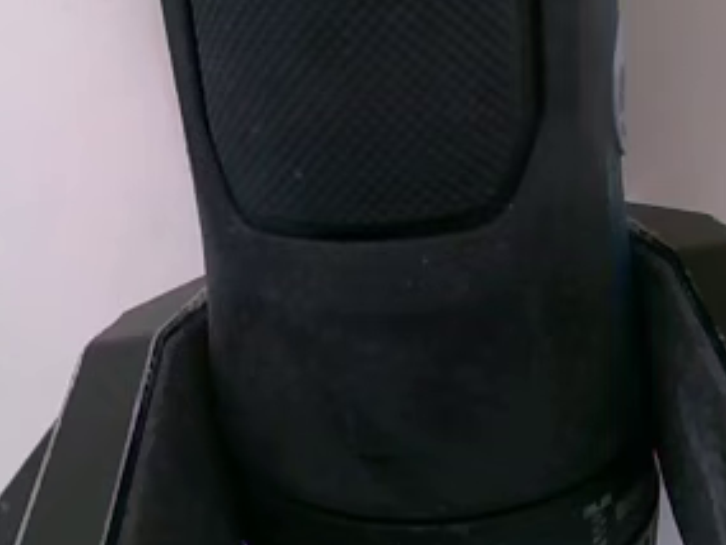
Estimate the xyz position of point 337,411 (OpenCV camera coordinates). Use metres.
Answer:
(-0.002, 0.010, 0.076)

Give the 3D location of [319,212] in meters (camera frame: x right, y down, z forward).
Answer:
(-0.003, -0.004, 0.071)

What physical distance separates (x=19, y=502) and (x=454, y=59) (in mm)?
42

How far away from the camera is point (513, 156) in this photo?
0.07 m

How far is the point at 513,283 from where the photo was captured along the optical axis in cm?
7.2

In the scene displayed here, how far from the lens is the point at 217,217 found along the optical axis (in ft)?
0.25

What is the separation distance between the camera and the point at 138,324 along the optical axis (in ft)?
0.28

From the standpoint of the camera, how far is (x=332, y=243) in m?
0.07

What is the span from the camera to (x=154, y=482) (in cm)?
7.1

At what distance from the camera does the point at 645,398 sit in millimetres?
84

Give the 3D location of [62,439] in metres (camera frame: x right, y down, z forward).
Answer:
(-0.022, 0.012, 0.073)

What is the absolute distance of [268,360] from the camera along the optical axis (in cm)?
7.7

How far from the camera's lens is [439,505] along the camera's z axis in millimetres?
78

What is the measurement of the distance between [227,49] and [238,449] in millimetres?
34

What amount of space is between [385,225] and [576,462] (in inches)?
0.98

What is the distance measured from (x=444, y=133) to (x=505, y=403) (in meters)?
0.02
